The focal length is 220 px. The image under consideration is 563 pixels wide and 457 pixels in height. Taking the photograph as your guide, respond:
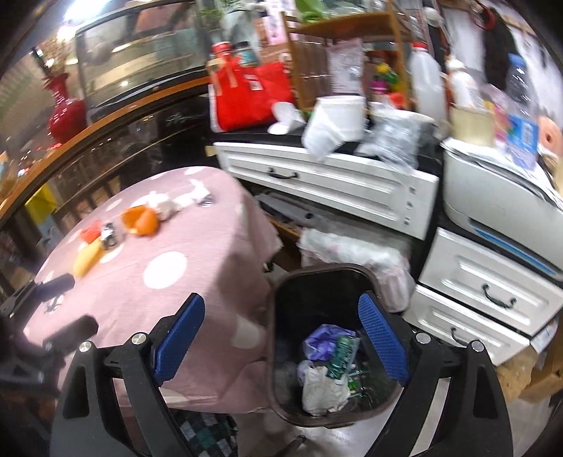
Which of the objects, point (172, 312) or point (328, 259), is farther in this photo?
point (328, 259)

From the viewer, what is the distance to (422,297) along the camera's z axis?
17.90 inches

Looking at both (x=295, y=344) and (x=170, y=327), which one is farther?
(x=295, y=344)

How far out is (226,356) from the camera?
0.244 m

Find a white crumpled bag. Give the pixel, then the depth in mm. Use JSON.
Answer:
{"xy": [322, 388], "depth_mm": 449}

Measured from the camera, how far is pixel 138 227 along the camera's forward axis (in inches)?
12.67

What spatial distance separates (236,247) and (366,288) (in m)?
0.271

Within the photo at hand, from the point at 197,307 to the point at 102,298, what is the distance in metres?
0.269

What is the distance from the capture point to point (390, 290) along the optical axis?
1.622 ft

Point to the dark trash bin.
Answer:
[281,352]

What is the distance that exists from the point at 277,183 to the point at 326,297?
14.22 inches

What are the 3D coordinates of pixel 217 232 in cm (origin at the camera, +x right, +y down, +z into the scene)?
(-9.3, -0.5, 30.0)

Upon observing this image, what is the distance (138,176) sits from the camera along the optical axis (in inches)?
44.16

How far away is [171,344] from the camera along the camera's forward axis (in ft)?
0.232

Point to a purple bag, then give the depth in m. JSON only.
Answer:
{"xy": [323, 341], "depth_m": 0.526}

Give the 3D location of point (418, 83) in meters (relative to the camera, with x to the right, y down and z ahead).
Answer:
(0.317, -0.356, 0.332)

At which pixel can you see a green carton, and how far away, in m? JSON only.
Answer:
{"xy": [341, 355], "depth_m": 0.461}

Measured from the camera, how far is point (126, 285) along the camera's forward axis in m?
0.246

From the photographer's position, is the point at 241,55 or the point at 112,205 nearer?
the point at 112,205

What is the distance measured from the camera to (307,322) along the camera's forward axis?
1.728ft

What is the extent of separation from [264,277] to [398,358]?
1.052 ft
